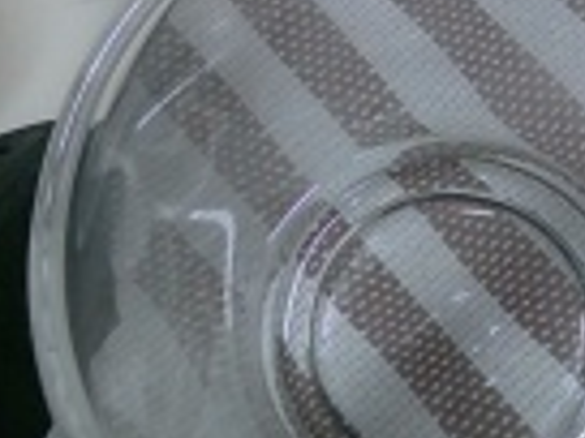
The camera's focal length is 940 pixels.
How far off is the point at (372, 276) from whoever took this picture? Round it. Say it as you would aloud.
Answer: Sixteen centimetres.
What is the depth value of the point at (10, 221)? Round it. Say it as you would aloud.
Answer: Eight centimetres.
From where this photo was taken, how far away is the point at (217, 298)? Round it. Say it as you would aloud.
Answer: Fourteen centimetres.
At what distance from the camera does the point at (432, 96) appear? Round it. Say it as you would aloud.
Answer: Fourteen centimetres.
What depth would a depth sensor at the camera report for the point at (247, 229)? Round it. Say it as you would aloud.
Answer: Fourteen centimetres.
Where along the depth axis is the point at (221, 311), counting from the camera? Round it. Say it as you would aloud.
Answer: Fourteen centimetres.
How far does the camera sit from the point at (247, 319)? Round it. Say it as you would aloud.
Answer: Fifteen centimetres.
